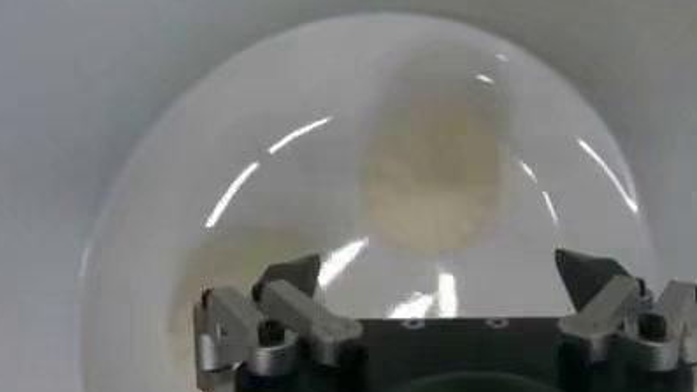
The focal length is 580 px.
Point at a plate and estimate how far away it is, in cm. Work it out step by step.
Pixel: (244, 192)
Edges: (83, 297), (593, 113)
Size in pixels = √((593 − 83)² + (297 − 113)²) = 542 px
Real size ≈ 27.9 cm
Distance = focal length × real size ÷ size in pixels = 580 × 27.9 ÷ 542 = 29.9 cm
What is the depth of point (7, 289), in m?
0.28
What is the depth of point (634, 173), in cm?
36.1
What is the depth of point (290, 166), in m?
0.31
